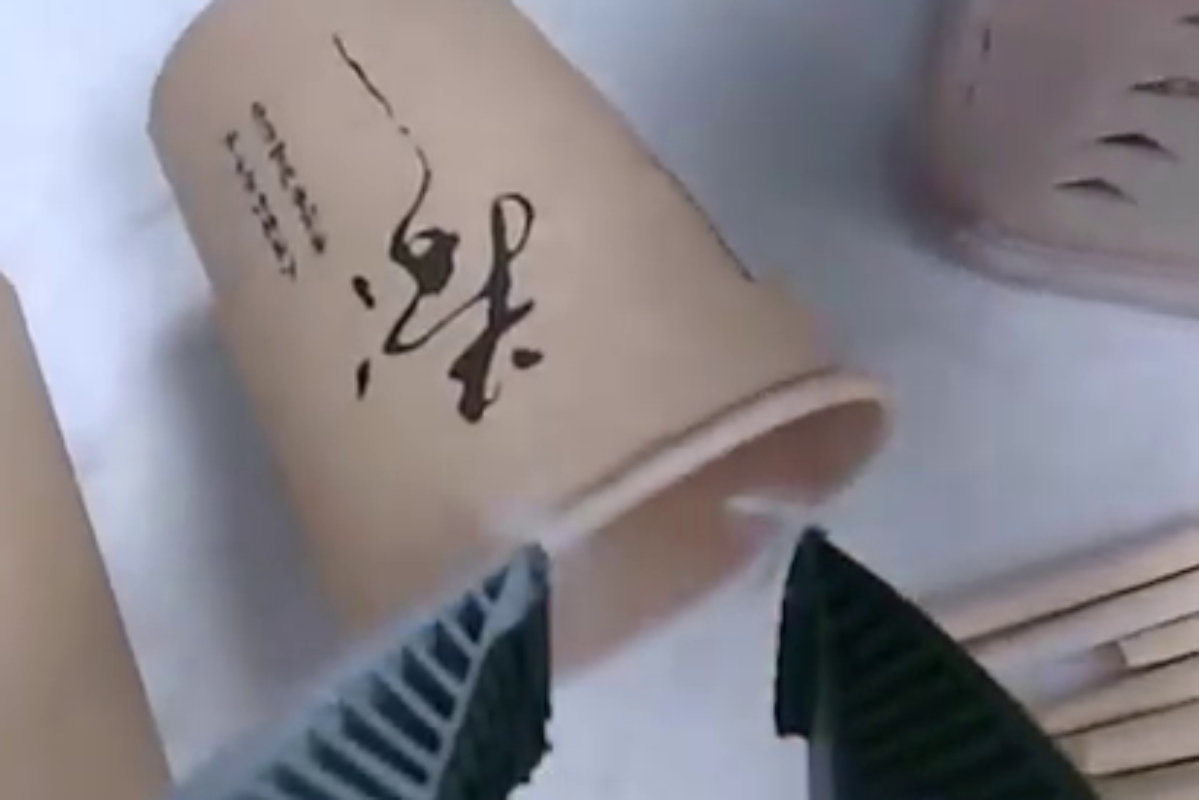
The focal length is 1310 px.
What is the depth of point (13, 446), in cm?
16.9
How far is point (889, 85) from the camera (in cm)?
20.8
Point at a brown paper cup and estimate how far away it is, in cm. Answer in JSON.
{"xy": [496, 333], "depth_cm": 13.4}
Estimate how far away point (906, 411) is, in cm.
19.7
